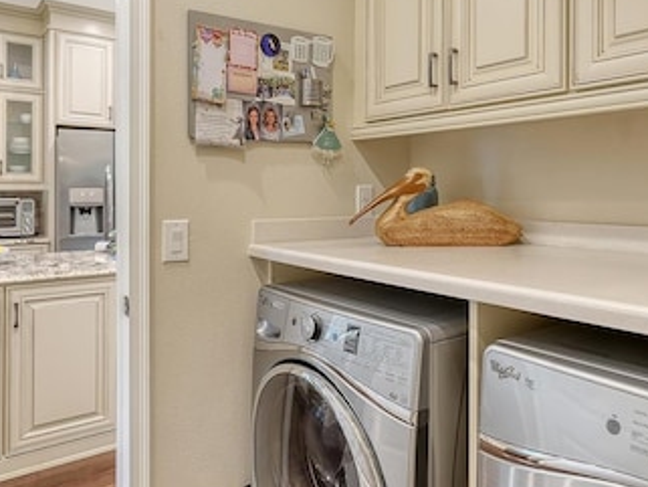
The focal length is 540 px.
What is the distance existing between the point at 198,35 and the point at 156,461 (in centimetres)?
120

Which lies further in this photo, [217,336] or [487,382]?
[217,336]

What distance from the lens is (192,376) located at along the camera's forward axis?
1.59m

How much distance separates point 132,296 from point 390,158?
1.02m

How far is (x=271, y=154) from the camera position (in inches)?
66.2

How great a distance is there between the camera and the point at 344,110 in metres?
1.83

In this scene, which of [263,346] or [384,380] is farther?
[263,346]

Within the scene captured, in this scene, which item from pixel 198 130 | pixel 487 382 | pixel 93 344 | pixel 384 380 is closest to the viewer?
pixel 487 382

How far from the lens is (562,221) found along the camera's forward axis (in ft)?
5.34

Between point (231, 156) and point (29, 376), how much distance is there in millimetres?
1556

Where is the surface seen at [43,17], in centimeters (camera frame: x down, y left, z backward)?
(-183, 227, -420)

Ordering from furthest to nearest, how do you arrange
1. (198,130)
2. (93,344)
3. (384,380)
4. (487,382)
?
(93,344), (198,130), (384,380), (487,382)

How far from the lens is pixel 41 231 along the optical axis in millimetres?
4498

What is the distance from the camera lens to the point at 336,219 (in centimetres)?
184

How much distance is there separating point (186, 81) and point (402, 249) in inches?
30.8

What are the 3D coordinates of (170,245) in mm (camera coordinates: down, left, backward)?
(1, 431, -1512)

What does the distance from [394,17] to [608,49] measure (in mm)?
697

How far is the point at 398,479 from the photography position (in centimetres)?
110

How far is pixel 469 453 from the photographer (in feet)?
3.46

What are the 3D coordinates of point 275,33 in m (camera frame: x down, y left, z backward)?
(-0.66, 0.15, -1.64)

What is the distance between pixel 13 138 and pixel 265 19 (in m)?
3.48

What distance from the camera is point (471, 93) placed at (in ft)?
4.82
